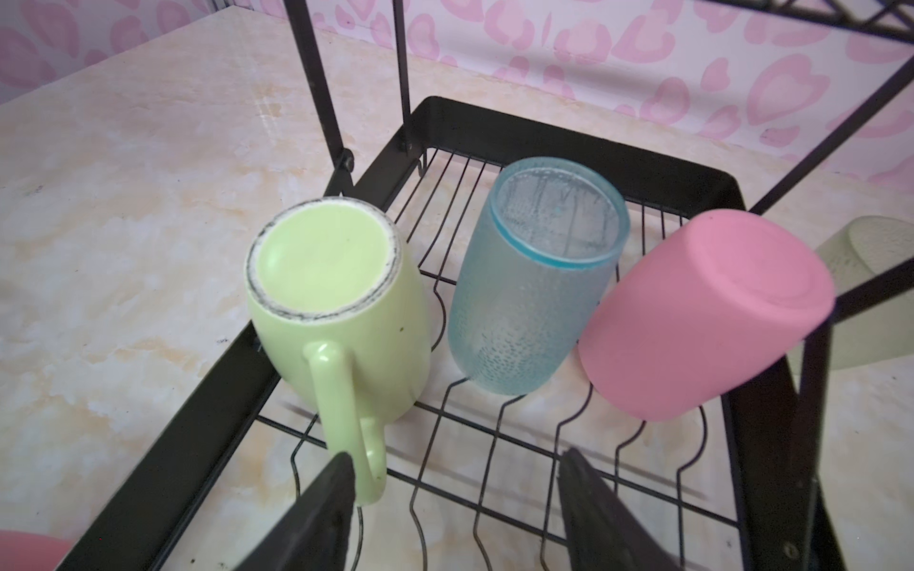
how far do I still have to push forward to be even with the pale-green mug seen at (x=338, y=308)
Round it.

4 centimeters.

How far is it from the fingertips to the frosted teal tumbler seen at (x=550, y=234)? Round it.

8 centimeters.

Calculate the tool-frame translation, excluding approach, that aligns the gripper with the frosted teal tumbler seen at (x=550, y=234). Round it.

Right 4 centimeters; up 5 centimeters.

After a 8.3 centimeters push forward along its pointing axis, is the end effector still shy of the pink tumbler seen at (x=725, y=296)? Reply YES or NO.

NO.

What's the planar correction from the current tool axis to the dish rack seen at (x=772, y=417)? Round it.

Right 18 centimeters; down 5 centimeters.

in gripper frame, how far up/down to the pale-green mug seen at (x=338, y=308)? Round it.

Up 3 centimeters.

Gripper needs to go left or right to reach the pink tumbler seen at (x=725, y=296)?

Right.

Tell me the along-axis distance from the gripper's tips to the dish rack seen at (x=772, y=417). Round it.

6 centimeters.

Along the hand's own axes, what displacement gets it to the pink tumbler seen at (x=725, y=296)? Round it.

Right 11 centimeters; up 3 centimeters; forward 5 centimeters.

